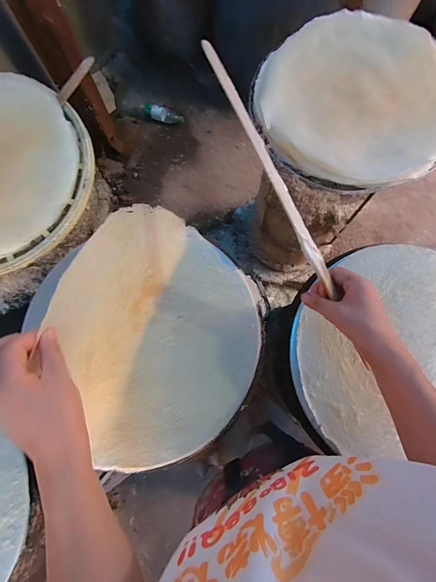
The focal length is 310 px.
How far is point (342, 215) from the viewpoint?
2.692 ft

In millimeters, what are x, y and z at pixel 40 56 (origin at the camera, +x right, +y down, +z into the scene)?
(-602, -796, 1069)

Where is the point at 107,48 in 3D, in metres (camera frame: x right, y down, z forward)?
(-0.608, -1.333, 1.726)

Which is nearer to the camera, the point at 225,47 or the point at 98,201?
the point at 98,201

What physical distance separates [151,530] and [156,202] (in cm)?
136.8

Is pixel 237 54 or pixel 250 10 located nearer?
pixel 250 10

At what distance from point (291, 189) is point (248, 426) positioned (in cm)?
95.5

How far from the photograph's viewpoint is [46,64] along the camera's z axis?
108.7cm

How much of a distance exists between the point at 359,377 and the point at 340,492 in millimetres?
251

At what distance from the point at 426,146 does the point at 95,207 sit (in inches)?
25.50

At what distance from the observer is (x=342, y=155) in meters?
0.558

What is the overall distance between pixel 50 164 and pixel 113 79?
1414 millimetres

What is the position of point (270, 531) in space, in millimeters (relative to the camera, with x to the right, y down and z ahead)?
(42, 193, 252)

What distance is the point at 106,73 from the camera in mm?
1620

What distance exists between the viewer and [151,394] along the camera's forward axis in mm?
466

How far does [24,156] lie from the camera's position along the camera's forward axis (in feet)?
1.857

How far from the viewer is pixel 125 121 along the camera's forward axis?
1.572 m

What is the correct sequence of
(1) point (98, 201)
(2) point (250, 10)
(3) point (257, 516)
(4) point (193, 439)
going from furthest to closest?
(2) point (250, 10), (1) point (98, 201), (4) point (193, 439), (3) point (257, 516)

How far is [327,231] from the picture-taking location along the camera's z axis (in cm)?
87.2

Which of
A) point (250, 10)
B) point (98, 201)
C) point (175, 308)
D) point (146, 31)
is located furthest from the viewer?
point (146, 31)

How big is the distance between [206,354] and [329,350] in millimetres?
197

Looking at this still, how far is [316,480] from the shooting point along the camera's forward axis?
0.288 meters

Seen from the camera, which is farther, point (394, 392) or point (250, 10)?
point (250, 10)
